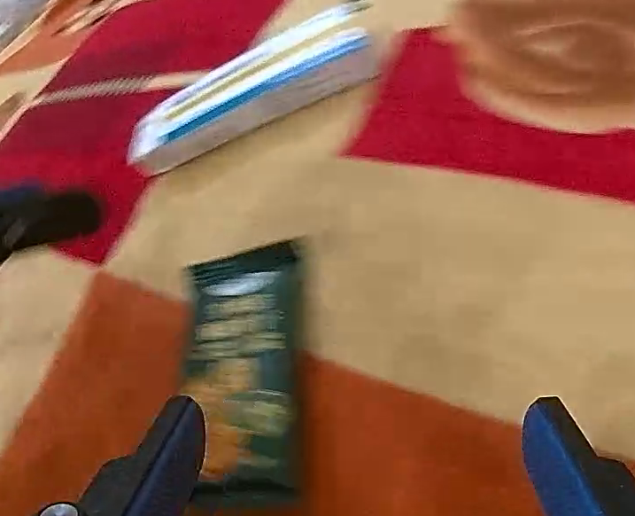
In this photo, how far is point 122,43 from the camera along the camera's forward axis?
411mm

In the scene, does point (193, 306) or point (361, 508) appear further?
point (193, 306)

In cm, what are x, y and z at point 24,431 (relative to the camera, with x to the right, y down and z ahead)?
(-13.7, 7.9, 21.9)

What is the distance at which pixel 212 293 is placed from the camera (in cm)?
19.6

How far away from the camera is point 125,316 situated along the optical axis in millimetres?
229

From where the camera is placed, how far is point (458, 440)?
142 mm

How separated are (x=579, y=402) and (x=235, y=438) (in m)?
0.101

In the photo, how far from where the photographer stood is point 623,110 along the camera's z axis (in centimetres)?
17.4

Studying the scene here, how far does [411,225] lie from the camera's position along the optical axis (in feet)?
0.618

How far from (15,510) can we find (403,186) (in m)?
0.215

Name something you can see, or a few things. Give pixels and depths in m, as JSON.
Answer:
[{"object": "dark green packet", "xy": [250, 373], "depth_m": 0.171}]

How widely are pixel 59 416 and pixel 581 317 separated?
209mm

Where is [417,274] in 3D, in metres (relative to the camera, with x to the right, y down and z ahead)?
(0.033, 0.005, 0.177)

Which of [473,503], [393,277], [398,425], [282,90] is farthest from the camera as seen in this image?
[282,90]

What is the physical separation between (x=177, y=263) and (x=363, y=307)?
3.64 inches

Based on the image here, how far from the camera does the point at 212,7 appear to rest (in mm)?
371

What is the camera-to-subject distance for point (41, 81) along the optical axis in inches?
23.22

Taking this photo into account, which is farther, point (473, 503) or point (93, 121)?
point (93, 121)
